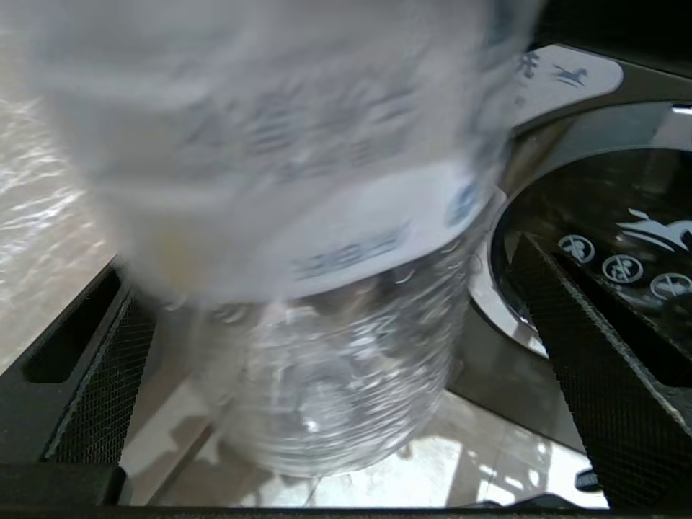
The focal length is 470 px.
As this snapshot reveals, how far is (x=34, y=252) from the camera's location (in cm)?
29.4

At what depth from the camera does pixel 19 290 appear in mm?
272

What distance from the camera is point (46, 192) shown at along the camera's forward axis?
334mm

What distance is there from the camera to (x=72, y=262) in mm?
292

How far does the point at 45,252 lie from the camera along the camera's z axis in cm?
29.5
